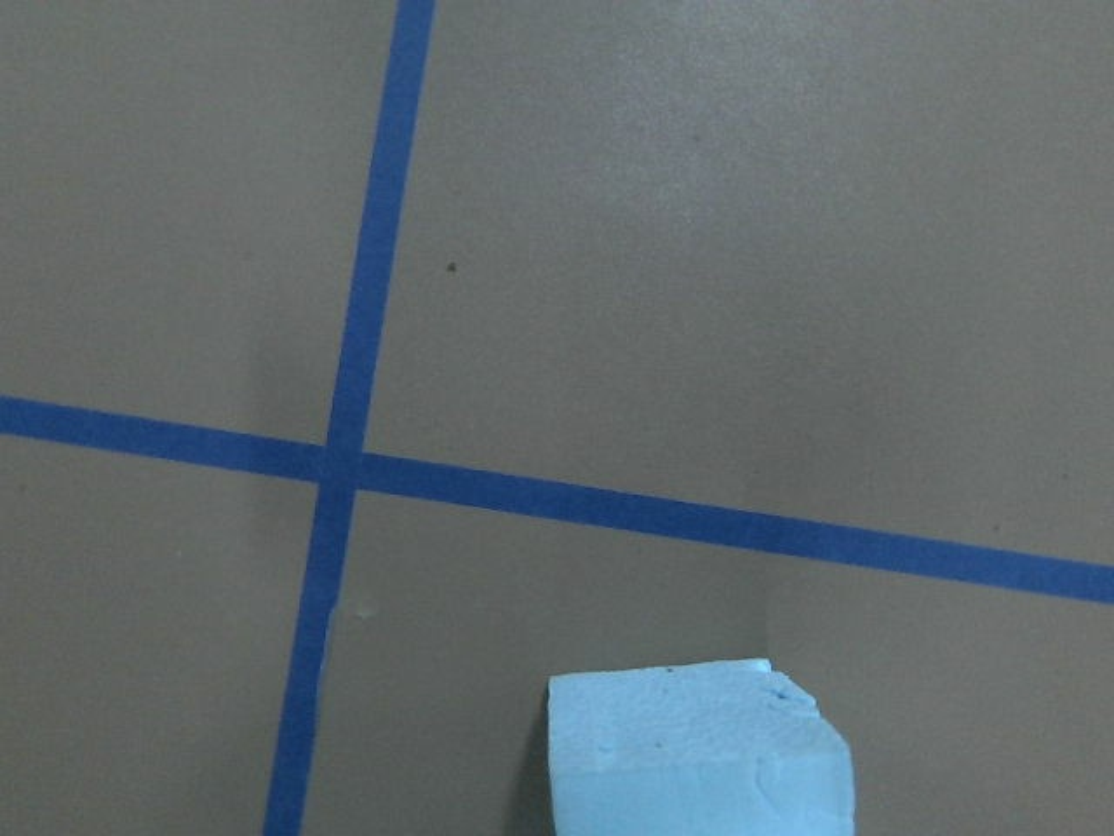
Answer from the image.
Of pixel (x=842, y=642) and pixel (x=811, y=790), pixel (x=811, y=790) is higher.
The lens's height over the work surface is 21.4 centimetres.
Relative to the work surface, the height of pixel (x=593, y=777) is 5.9 centimetres.
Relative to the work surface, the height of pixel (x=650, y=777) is 5.9 centimetres.
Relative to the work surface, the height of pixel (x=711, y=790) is 5.9 centimetres.
